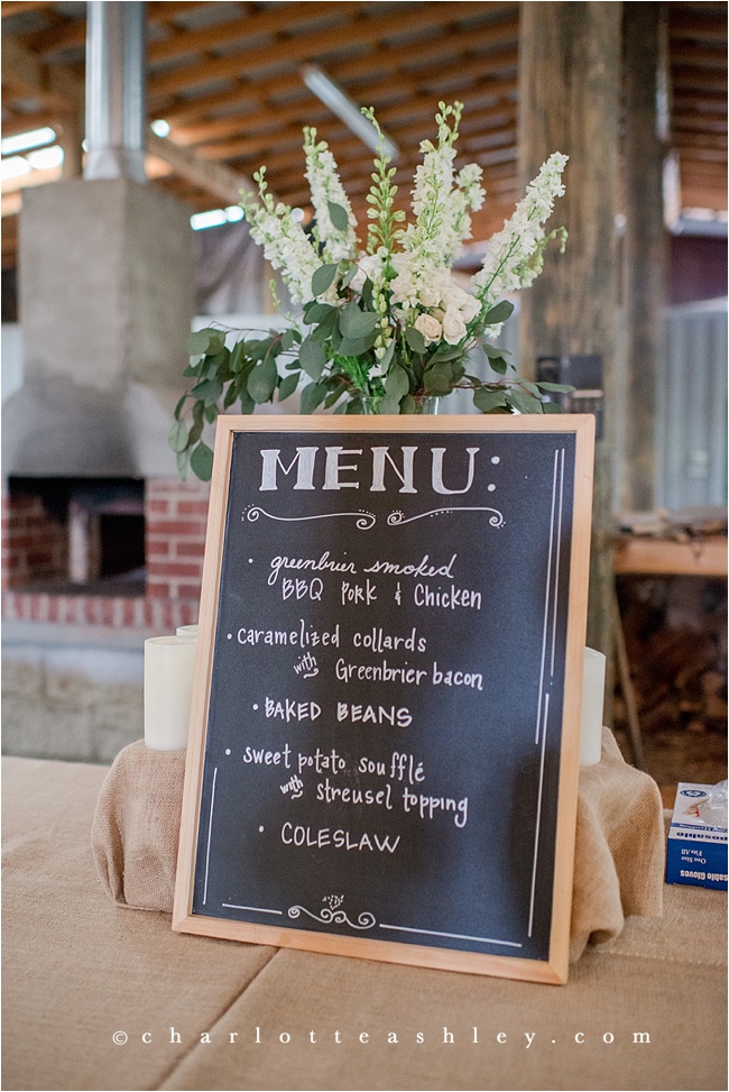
> I'd like to know the width of the black chalkboard surface @ (393, 689). No need to be exact.
Roughly 0.4 m
> What is the real-world size of the black chalkboard surface @ (393, 689) at its longest? No need to be exact.
Roughly 0.6 m
> What's the 3D distance the white pillar candle @ (168, 690) to the blue and white box @ (698, 837)? No need to be exact.
Roughly 0.7 m
